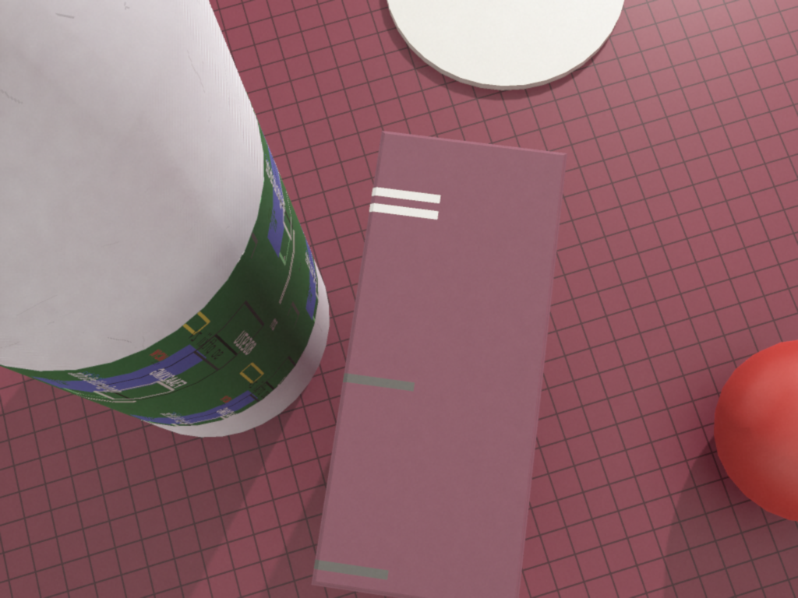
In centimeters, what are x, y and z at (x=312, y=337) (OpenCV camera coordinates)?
(-2.9, 1.3, 33.3)

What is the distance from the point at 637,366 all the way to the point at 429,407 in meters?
0.197

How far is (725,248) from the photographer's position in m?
0.371

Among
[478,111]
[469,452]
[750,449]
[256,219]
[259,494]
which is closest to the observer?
[469,452]

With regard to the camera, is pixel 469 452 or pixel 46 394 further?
pixel 46 394

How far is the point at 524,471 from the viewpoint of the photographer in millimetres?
179

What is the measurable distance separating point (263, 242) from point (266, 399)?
112mm

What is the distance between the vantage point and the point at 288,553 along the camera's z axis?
13.75 inches

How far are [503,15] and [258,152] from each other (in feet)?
0.687

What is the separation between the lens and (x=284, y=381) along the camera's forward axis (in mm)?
326

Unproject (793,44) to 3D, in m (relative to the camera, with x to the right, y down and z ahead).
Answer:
(0.157, -0.101, 0.389)

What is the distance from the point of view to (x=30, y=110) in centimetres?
12.6

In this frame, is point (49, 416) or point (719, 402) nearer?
point (719, 402)

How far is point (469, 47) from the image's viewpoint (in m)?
0.388

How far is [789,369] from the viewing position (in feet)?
1.021

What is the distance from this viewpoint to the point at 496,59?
38.7cm

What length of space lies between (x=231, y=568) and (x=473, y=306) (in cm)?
20.2

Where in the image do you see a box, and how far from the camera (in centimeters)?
(443, 372), 18.4 centimeters
